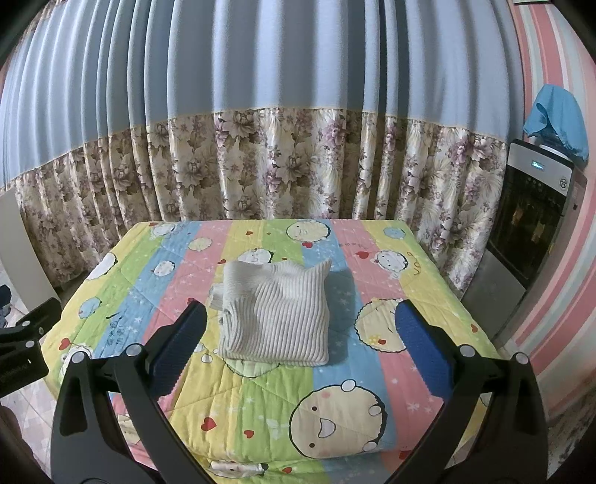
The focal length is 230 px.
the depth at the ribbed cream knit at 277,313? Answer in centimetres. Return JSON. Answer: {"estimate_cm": 37.0}
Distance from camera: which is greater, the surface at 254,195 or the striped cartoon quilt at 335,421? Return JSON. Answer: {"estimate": "surface at 254,195"}
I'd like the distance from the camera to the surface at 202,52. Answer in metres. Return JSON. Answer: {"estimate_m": 0.664}
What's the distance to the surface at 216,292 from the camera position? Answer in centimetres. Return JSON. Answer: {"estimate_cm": 40.1}
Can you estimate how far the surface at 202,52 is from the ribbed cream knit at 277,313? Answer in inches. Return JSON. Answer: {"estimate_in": 40.1}
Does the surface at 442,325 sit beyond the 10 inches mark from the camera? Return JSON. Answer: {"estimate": true}
